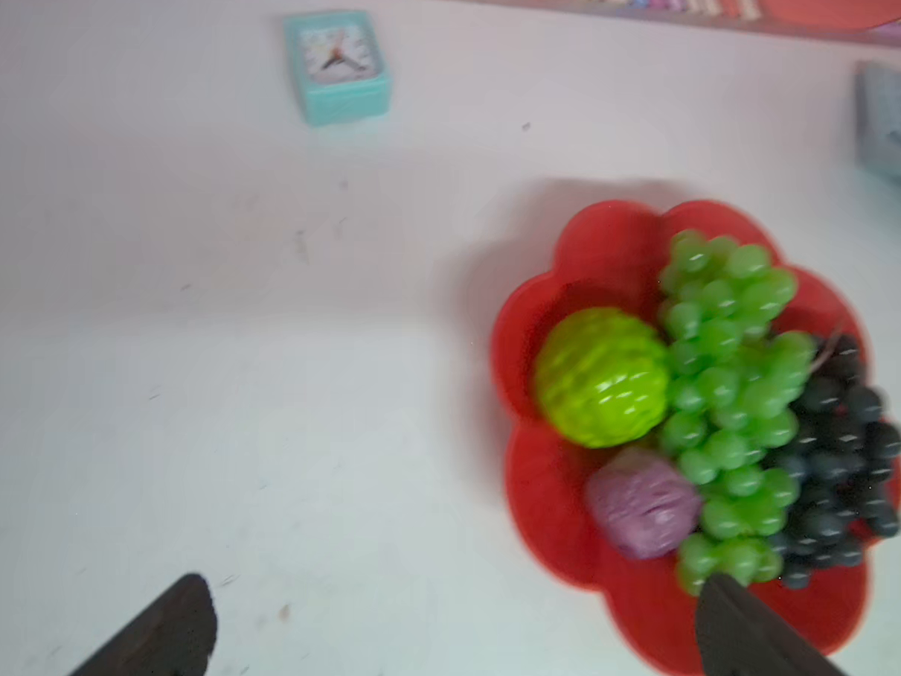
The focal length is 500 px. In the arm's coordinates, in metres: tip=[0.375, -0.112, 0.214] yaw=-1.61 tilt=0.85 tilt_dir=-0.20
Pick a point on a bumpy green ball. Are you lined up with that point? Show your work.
Bumpy green ball: at (600, 365)
Going straight down, the gripper lands at: (385, 553)
Offset right in the picture ~ 0.108 m
Offset up in the picture ~ 0.089 m
Picture right, in the arm's axes = (cos(yaw), sin(yaw)) = (cos(-1.61), sin(-1.61)) = (-0.039, -0.999)
Picture up, in the arm's axes = (-sin(yaw), cos(yaw)) = (0.999, -0.039)
Move = offset right * picture right + offset up * picture up = 0.108 * (-0.039, -0.999) + 0.089 * (0.999, -0.039) = (0.085, -0.111) m
New position = tip + move = (0.375, -0.112) + (0.085, -0.111) = (0.460, -0.223) m
Distance to move = sqrt(0.085**2 + (-0.111)**2) = 0.140 m
Lined up (within 0.02 m)? 0.140 >= 0.02, so no
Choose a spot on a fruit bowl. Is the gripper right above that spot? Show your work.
Fruit bowl: at (610, 251)
Going straight down, the gripper lands at: (385, 553)
Offset right in the picture ~ 0.136 m
Offset up in the picture ~ 0.171 m
Picture right, in the arm's axes = (cos(yaw), sin(yaw)) = (cos(-1.61), sin(-1.61)) = (-0.039, -0.999)
Picture up, in the arm's axes = (-sin(yaw), cos(yaw)) = (0.999, -0.039)
Move = offset right * picture right + offset up * picture up = 0.136 * (-0.039, -0.999) + 0.171 * (0.999, -0.039) = (0.166, -0.143) m
New position = tip + move = (0.375, -0.112) + (0.166, -0.143) = (0.541, -0.255) m
Distance to move = sqrt(0.166**2 + (-0.143)**2) = 0.219 m
Lined up (within 0.02 m)? 0.219 >= 0.02, so no
